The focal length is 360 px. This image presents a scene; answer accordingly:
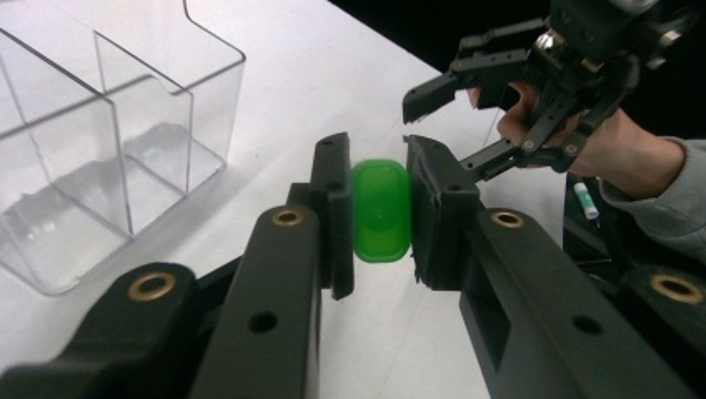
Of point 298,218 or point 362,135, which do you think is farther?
point 362,135

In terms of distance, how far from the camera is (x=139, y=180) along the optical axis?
174 millimetres

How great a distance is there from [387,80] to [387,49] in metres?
0.082

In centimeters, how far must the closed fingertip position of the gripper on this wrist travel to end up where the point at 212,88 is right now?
11.8

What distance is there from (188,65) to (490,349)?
21.3 cm

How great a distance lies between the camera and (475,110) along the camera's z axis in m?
0.451

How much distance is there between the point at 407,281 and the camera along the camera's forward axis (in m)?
0.250

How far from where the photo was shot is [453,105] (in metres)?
0.439

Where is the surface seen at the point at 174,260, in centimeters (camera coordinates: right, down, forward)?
(-10.0, 3.4, 20.0)

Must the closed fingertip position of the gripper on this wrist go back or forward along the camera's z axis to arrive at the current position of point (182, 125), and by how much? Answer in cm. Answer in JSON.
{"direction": "forward", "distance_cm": 7.1}

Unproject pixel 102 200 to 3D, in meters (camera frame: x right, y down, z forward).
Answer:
(-0.111, 0.000, 0.159)

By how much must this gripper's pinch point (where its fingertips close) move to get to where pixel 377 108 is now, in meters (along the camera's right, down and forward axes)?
(0.020, -0.089, 0.266)

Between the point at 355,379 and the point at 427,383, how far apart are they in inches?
1.76

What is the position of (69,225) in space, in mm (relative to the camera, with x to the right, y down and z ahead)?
(-119, 11, 150)

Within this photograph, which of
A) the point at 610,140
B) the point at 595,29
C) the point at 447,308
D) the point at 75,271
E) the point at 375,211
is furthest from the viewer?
the point at 610,140

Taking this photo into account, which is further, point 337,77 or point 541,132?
point 337,77

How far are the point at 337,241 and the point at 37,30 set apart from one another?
0.712 feet

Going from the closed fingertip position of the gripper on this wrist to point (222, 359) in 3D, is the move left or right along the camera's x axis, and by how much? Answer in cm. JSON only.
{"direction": "left", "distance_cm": 2.1}

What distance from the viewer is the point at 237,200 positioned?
24.1 centimetres

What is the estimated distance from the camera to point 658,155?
0.294 m

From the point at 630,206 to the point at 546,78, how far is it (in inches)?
6.82

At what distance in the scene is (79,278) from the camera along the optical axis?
178mm

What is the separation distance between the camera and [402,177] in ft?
0.323

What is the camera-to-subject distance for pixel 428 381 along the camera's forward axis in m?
0.209

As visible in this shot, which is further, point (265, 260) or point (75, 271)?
point (75, 271)

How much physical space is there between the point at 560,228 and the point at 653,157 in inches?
4.02

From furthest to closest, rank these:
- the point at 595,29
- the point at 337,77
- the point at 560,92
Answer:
the point at 337,77 > the point at 560,92 > the point at 595,29
